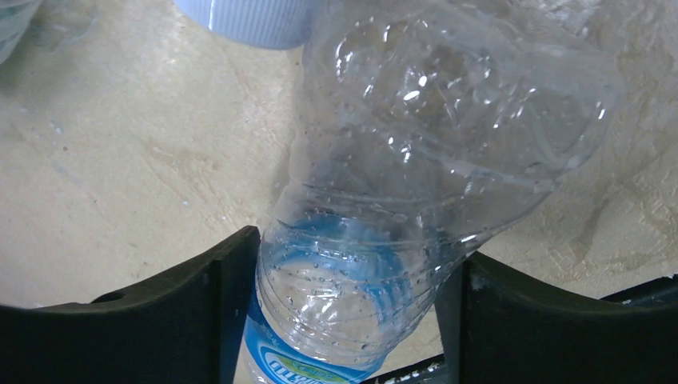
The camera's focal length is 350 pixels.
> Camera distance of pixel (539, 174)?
Roughly 12.0 centimetres
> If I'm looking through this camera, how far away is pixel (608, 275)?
Roughly 14.9 centimetres
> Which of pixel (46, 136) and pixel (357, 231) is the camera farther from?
Pixel (46, 136)
